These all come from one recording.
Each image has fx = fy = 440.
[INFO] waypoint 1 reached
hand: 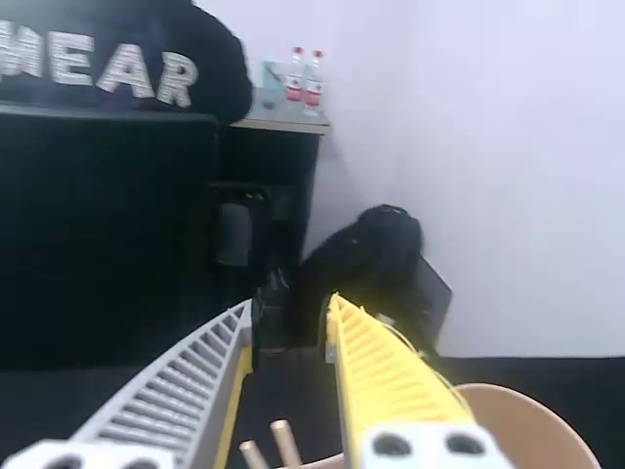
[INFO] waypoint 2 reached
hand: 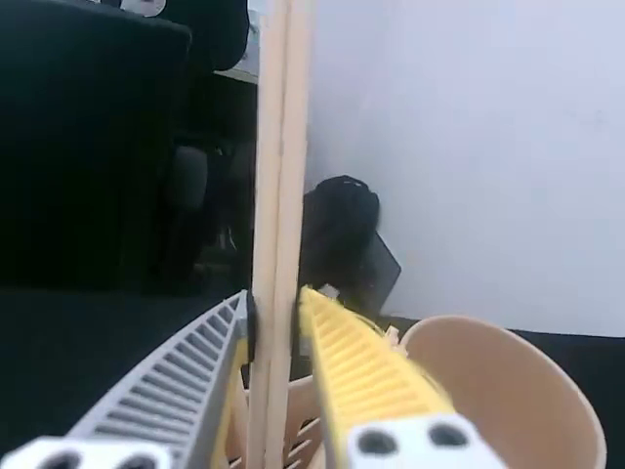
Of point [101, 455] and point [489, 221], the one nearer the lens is point [101, 455].
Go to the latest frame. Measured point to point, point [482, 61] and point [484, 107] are 10 cm apart.
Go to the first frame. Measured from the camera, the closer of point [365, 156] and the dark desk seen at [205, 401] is the dark desk seen at [205, 401].
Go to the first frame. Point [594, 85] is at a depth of 72 cm.
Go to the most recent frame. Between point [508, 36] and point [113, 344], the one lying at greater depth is point [508, 36].
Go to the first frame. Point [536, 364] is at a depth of 50 cm.
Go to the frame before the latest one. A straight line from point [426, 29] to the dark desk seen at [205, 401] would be 125 cm long.
